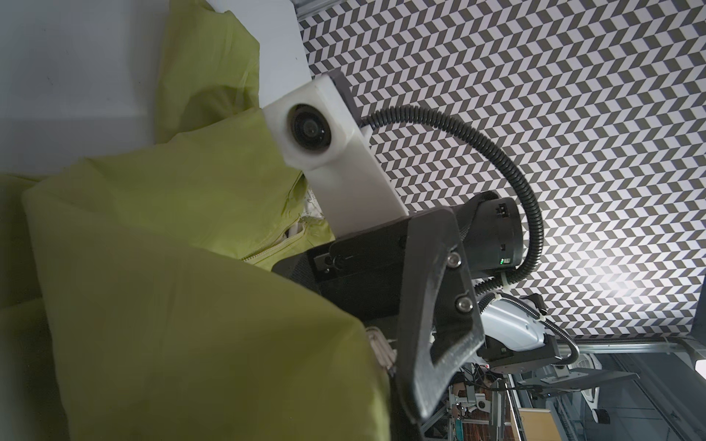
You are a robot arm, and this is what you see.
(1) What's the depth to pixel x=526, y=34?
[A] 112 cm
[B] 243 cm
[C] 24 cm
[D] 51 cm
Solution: D
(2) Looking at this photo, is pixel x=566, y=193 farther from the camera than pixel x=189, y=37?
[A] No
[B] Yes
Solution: B
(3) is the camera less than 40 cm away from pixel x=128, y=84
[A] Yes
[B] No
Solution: A
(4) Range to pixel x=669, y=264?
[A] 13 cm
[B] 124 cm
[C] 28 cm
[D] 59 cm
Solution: D
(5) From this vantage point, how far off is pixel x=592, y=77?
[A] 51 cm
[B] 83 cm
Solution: A
